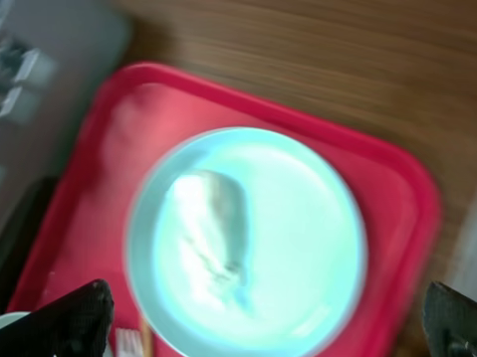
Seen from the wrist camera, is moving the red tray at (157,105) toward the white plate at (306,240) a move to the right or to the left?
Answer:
right
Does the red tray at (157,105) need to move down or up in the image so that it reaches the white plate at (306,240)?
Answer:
down
